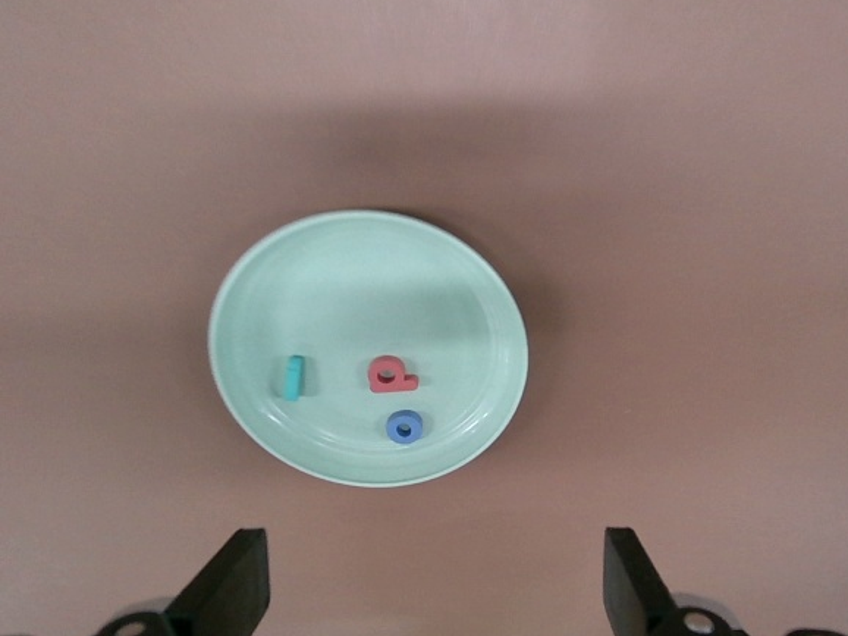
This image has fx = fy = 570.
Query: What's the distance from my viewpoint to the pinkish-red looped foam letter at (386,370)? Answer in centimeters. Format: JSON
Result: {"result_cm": 38.4}
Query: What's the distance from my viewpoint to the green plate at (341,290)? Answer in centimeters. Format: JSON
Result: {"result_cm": 36.0}
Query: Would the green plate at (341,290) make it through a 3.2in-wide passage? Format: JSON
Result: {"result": false}
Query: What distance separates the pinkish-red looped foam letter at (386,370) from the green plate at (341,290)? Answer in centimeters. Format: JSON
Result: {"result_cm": 6.3}
